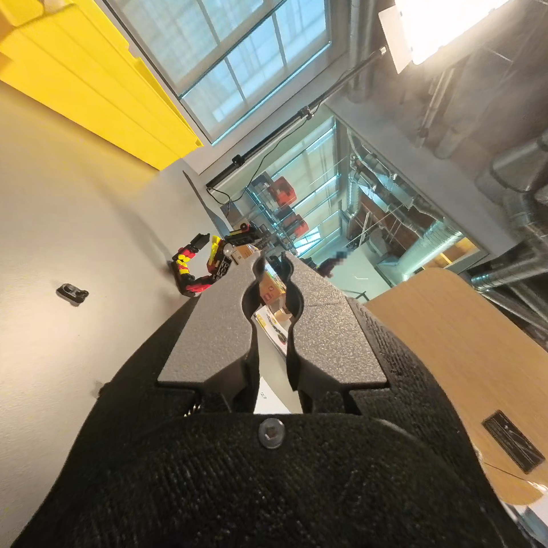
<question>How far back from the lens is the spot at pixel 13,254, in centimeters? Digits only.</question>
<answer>13</answer>
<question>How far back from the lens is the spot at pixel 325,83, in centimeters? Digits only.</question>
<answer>319</answer>
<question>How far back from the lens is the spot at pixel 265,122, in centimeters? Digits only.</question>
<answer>336</answer>
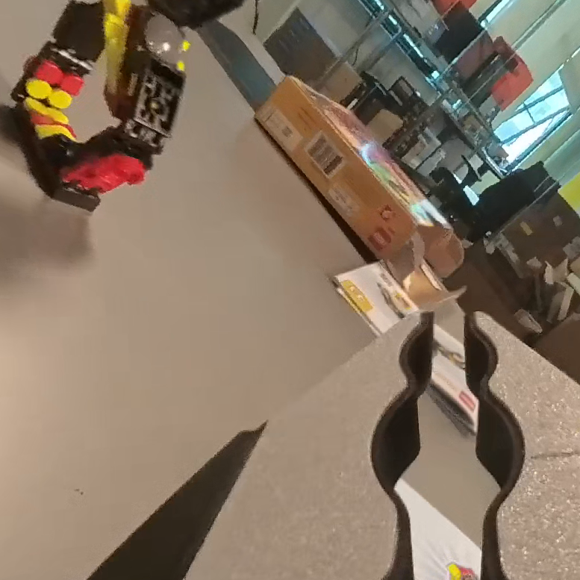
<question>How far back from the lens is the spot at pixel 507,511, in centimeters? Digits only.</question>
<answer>7</answer>
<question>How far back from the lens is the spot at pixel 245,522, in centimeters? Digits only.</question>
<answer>8</answer>
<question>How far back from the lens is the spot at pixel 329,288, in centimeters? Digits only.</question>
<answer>39</answer>
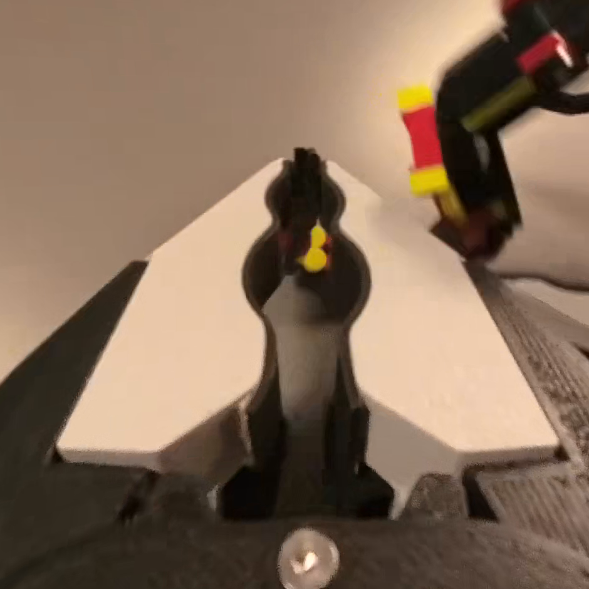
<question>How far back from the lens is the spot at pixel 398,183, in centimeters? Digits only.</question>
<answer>19</answer>
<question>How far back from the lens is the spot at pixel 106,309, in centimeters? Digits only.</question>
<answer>9</answer>
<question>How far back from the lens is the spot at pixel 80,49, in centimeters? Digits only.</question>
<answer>20</answer>
